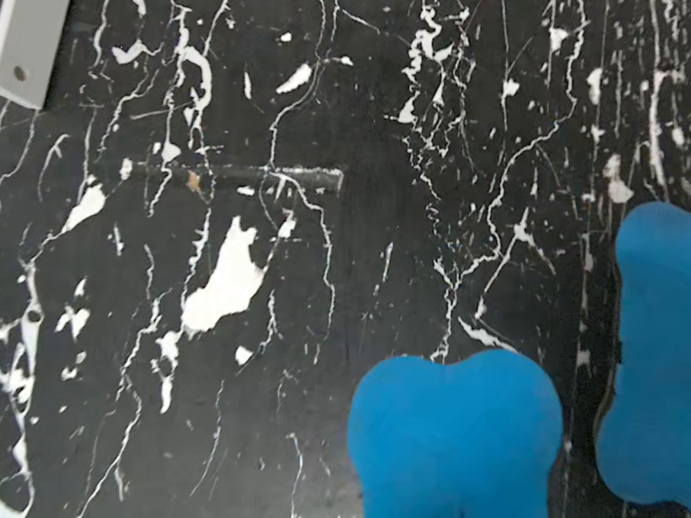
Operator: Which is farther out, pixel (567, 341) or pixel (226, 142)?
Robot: pixel (226, 142)
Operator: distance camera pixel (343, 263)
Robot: 18.2 centimeters
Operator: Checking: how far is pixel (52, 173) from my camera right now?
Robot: 25.0 centimeters
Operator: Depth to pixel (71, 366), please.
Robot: 22.7 centimeters
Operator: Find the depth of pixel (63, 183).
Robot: 24.6 centimeters
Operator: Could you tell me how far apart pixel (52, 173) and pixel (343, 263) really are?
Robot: 14.1 centimeters
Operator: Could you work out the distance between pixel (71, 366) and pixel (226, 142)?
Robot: 10.0 centimeters
